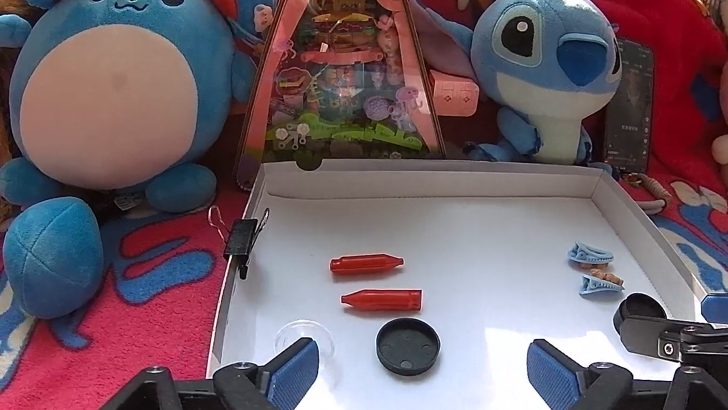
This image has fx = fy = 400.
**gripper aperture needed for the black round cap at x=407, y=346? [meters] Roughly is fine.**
roughly 0.03 meters

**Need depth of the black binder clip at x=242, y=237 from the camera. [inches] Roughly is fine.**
roughly 8 inches

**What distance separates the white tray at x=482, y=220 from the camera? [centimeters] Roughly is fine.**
roughly 31 centimeters

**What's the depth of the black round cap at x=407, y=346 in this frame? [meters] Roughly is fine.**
roughly 0.21 meters

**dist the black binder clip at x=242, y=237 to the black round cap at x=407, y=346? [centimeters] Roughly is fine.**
roughly 11 centimeters

